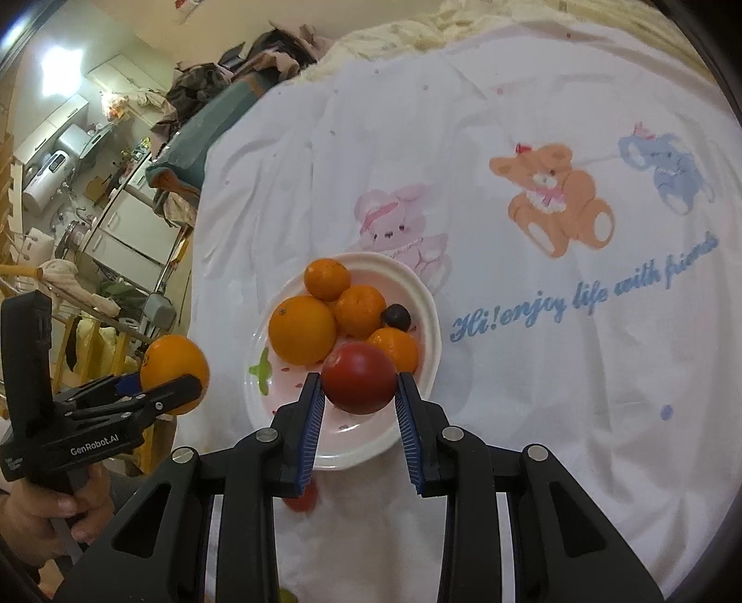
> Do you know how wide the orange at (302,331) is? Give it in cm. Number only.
6.0
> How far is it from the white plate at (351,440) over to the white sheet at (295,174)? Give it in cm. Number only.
38.7
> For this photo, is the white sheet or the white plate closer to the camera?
white plate
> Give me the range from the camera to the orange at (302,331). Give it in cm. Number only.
23.4
